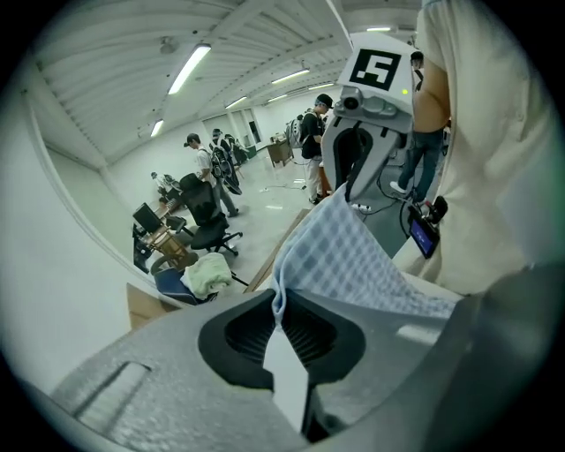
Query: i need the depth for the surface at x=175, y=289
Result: About 3 ft
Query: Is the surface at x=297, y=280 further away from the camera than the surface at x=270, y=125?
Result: Nope
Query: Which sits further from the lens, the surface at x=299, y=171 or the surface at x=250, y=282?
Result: The surface at x=299, y=171
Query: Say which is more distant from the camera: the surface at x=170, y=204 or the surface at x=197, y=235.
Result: The surface at x=170, y=204
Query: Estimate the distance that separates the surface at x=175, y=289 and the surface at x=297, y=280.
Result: About 4 ft
